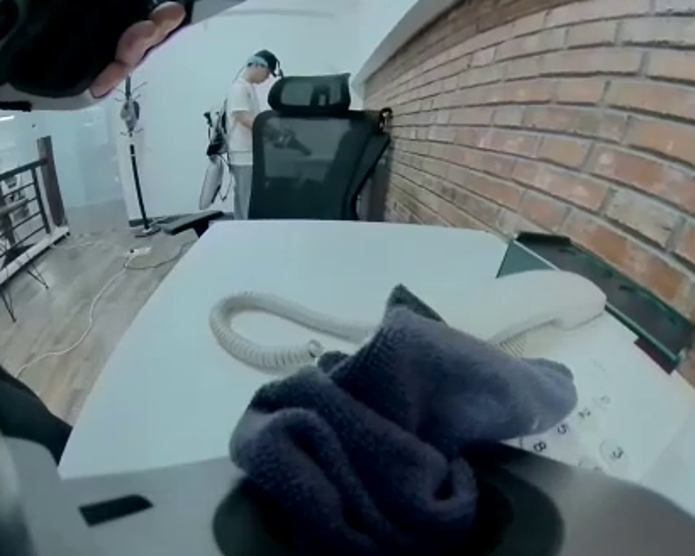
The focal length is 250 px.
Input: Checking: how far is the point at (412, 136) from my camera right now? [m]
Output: 1.070 m.
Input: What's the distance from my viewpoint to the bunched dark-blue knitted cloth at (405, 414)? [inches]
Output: 2.7 in.
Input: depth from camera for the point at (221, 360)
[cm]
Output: 19.0 cm.
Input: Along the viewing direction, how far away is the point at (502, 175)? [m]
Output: 0.514 m.
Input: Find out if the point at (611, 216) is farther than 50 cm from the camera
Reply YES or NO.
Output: NO.
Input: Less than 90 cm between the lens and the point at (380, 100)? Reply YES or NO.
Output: NO.
